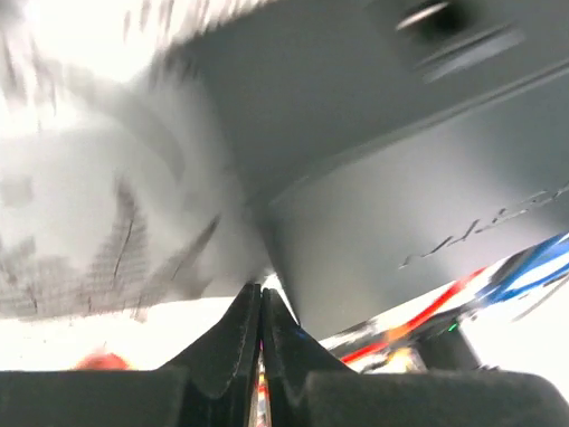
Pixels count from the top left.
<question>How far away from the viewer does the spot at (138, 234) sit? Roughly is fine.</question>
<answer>Estimated at 9 cm.</answer>
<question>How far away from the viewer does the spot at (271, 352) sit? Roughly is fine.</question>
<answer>Estimated at 9 cm.</answer>
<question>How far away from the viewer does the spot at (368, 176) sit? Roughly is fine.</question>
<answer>Estimated at 8 cm.</answer>
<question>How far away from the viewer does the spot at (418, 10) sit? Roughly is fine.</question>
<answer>Estimated at 7 cm.</answer>
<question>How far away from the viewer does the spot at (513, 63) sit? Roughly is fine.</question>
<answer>Estimated at 7 cm.</answer>
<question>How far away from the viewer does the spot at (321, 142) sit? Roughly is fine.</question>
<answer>Estimated at 8 cm.</answer>
